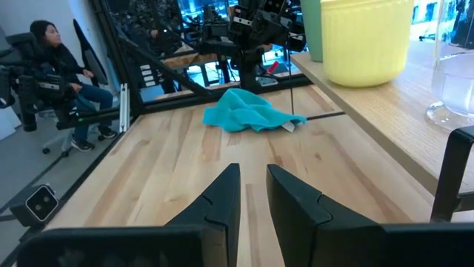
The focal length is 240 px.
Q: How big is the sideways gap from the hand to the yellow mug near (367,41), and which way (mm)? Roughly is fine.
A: Right 115 mm
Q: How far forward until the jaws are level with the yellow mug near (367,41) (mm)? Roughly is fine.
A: 148 mm
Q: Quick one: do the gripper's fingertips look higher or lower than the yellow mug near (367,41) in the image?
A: Lower
